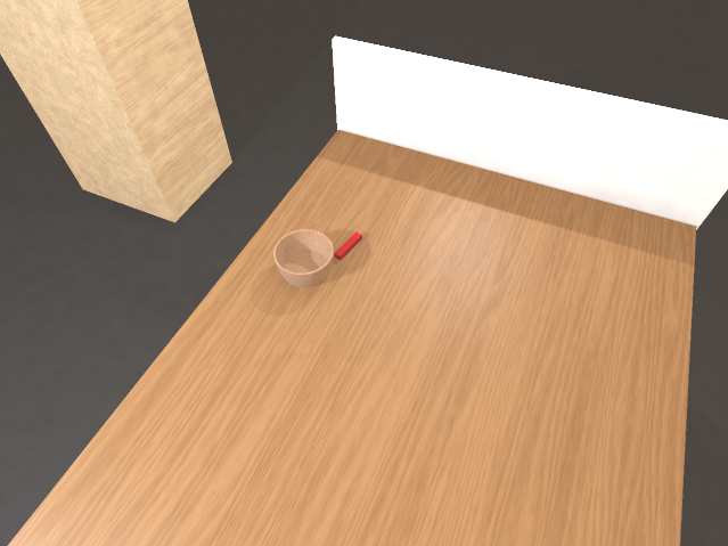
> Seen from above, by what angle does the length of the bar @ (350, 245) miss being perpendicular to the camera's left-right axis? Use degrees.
37
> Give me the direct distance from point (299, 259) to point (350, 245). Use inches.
4.8
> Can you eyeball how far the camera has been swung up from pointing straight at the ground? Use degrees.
38
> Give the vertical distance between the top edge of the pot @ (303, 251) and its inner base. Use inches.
2.2
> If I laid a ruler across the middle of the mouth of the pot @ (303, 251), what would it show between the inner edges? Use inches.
4.8
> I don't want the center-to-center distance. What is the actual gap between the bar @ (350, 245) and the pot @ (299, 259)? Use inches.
0.5
